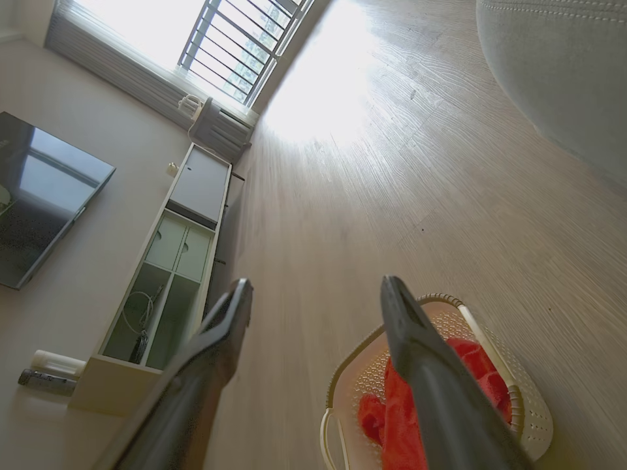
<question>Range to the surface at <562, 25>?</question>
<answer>24.0 cm</answer>
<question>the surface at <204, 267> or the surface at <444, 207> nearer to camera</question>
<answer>The surface at <444, 207></answer>
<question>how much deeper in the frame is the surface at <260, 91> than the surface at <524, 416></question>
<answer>300.7 cm</answer>
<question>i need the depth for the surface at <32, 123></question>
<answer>210.2 cm</answer>
